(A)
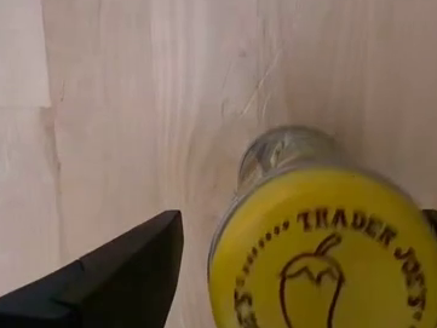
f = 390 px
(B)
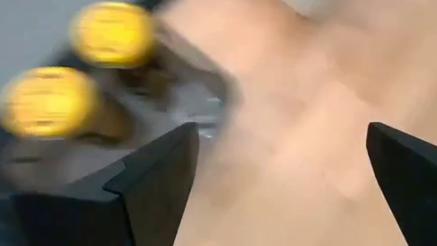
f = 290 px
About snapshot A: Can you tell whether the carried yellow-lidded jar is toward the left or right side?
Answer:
right
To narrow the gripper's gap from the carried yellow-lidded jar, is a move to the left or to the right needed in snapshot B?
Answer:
left
